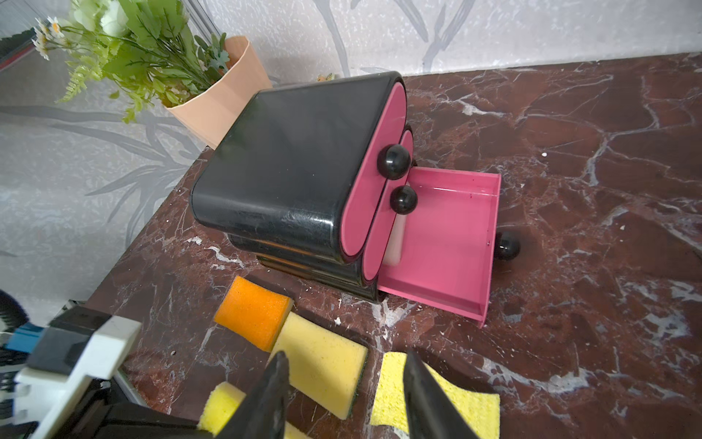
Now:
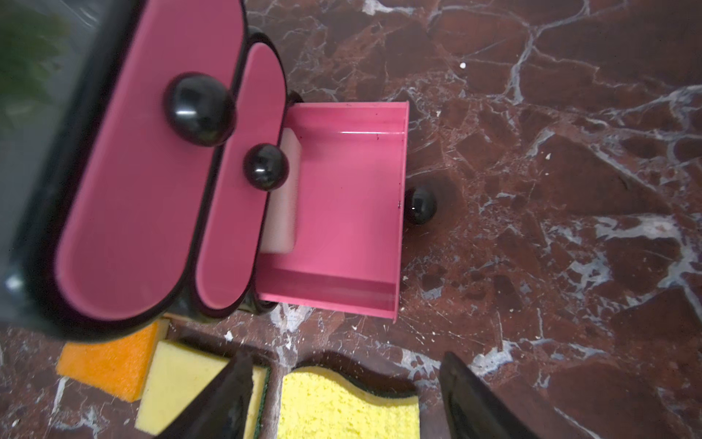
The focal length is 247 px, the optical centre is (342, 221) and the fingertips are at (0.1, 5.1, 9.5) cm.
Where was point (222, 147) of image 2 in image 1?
[385, 185]
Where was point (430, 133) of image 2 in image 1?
[515, 199]
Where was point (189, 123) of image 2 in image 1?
[389, 167]
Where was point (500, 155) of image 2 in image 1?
[577, 221]
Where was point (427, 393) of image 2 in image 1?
[505, 398]
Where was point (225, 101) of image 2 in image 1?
[407, 158]
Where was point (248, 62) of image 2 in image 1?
[402, 140]
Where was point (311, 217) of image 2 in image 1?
[414, 244]
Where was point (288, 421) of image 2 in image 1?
[385, 388]
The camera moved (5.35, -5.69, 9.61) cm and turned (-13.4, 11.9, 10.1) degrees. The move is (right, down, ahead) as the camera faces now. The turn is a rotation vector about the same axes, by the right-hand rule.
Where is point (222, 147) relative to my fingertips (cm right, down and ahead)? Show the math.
Match in image 1: (385, 185)
Lens distortion: small
Without the rotation = (385, 185) rotated by (13.4, -11.9, -10.1) degrees = (322, 121)
Disparity in x = 322 − 222 = 100 px
Pixels from centre = 322 − 342 = -20 px
Depth = (focal length × move right − pixels from centre × move ahead) ÷ disparity = (247 × 5.35 − (-20) × 9.61) ÷ 100 = (1321.45 − (-192.2)) ÷ 100 = 1513.65 ÷ 100 = 15.1 cm
Right of the camera ≈ -7.4 cm
Down from the camera ≈ -4.2 cm
Offset = (right, down, depth) − fingertips = (-7.4, -4.2, 15.1) − (0.1, 5.1, 9.5) = (-7.5, -9.3, 5.6) cm
Would the fingertips close on that exact spot? no
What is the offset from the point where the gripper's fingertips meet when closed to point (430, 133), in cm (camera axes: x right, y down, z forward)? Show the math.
Match in image 1: (515, 199)
Lens distortion: small
Without the rotation = (515, 199) rotated by (13.4, -11.9, -10.1) degrees = (444, 120)
Disparity in x = 444 − 430 = 14 px
Pixels from centre = 444 − 342 = 102 px
Depth = (focal length × move right − pixels from centre × move ahead) ÷ disparity = (247 × 5.35 − 102 × 9.61) ÷ 14 = (1321.45 − 980.22) ÷ 14 = 341.23 ÷ 14 = 24.4 cm
Right of the camera ≈ 8.7 cm
Down from the camera ≈ -8.1 cm
Offset = (right, down, depth) − fingertips = (8.7, -8.1, 24.4) − (0.1, 5.1, 9.5) = (8.6, -13.2, 14.9) cm
Would the fingertips close on that exact spot? no
